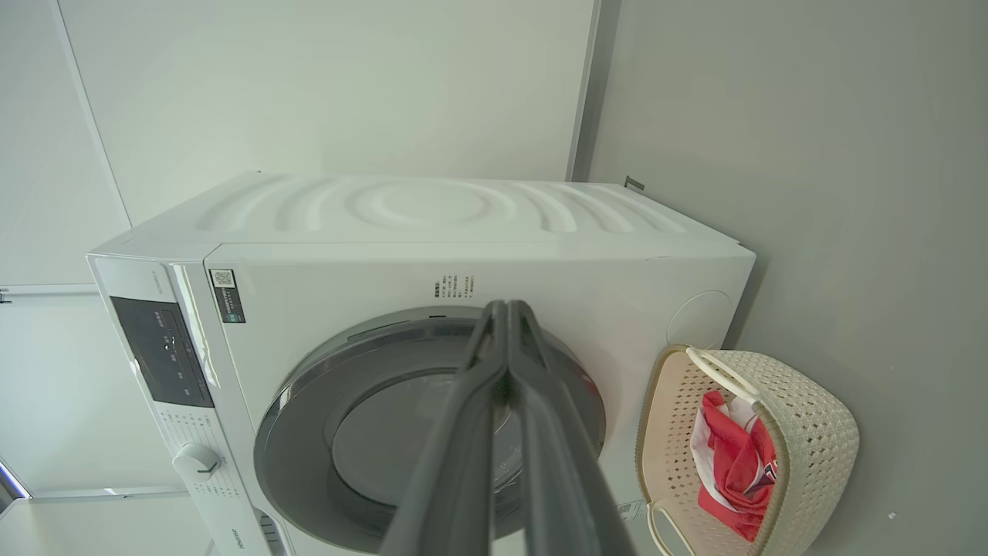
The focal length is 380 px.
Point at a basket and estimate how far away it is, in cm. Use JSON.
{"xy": [807, 419], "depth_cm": 35.7}
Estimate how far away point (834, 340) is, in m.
0.406
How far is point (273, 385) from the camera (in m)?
0.422
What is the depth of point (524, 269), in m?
0.414
